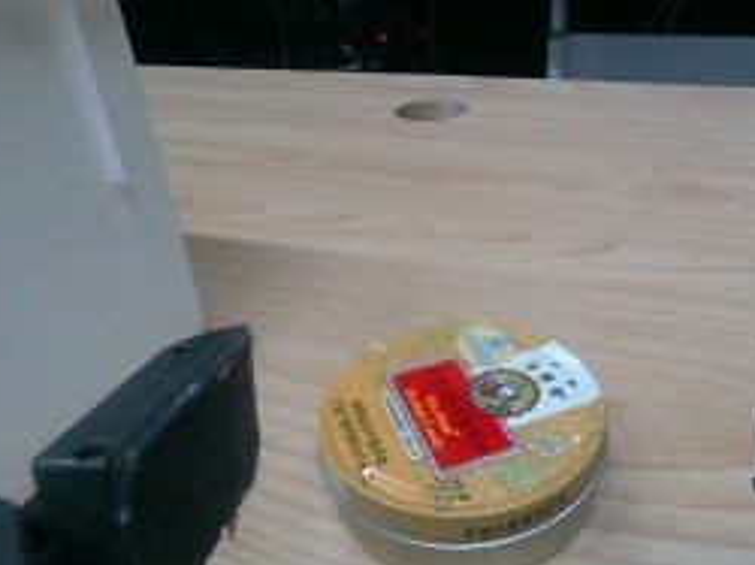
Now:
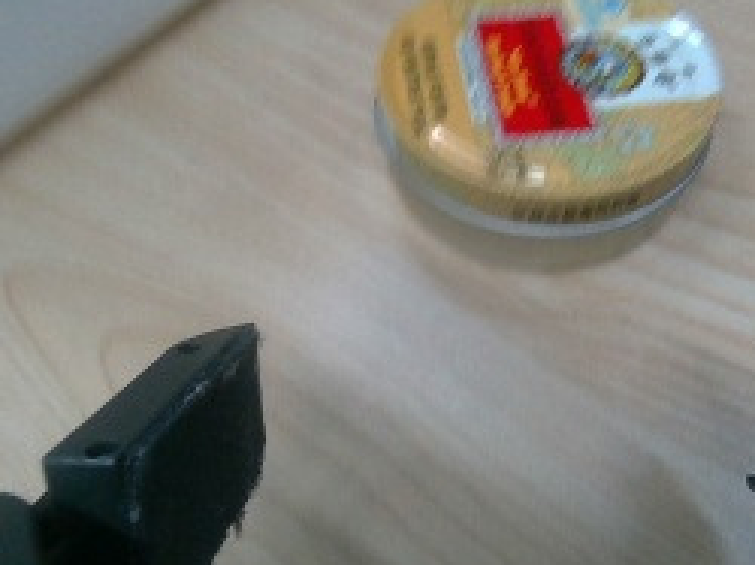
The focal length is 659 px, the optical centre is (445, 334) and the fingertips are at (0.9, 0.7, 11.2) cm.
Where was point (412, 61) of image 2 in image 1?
[346, 418]
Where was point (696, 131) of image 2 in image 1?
[594, 428]
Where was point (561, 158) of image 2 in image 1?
[493, 476]
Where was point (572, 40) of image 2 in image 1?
[474, 376]
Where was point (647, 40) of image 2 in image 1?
[534, 364]
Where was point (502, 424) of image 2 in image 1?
out of view
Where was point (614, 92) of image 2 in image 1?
[520, 410]
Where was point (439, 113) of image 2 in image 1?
[380, 457]
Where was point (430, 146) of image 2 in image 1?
[379, 487]
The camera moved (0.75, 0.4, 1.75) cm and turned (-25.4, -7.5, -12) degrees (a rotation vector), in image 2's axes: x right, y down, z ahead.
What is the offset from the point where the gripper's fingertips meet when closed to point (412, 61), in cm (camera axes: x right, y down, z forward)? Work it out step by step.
Same point in image 1: (346, 418)
Lens distortion: small
Without the rotation = (346, 418) rotated by (25.4, 7.5, 12) degrees = (447, 106)
Parallax in y = 106 - 61 = 45 px
Pixels from centre = 106 - 334 = -228 px
Depth = (focal length × move down - pixels from centre × move ahead) / parallax = (659 × 0.4 - (-228) × 1.75) / 45 = (263.6 - (-399)) / 45 = 662.6 / 45 = 14.7 cm
Right of the camera = (x - centre x) × depth / focal length = (412 - 445) × 14.7 / 659 = -0.7 cm
Down from the camera = (y - centre y) × depth / focal length = (61 - 334) × 14.7 / 659 = -6.1 cm
From the fingertips = (right, down, depth) - fingertips = (-0.7, -6.1, 14.7) - (0.9, 0.7, 11.2) = (-1.6, -6.8, 3.5) cm
If I closed now, would that point be between the fingertips? no
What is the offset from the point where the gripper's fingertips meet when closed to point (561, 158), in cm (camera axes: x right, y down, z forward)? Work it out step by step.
Same point in image 1: (493, 476)
Lens distortion: small
Without the rotation = (493, 476) rotated by (25.4, 7.5, 12) degrees = (582, 197)
Parallax in y = 197 - 158 = 39 px
Pixels from centre = 197 - 334 = -137 px
Depth = (focal length × move down - pixels from centre × move ahead) / parallax = (659 × 0.4 - (-137) × 1.75) / 39 = (263.6 - (-239.75)) / 39 = 503.35 / 39 = 12.9 cm
Right of the camera = (x - centre x) × depth / focal length = (561 - 445) × 12.9 / 659 = 2.3 cm
Down from the camera = (y - centre y) × depth / focal length = (158 - 334) × 12.9 / 659 = -3.4 cm
From the fingertips = (right, down, depth) - fingertips = (2.3, -3.4, 12.9) - (0.9, 0.7, 11.2) = (1.4, -4.1, 1.7) cm
If I closed now, would that point be between the fingertips? no
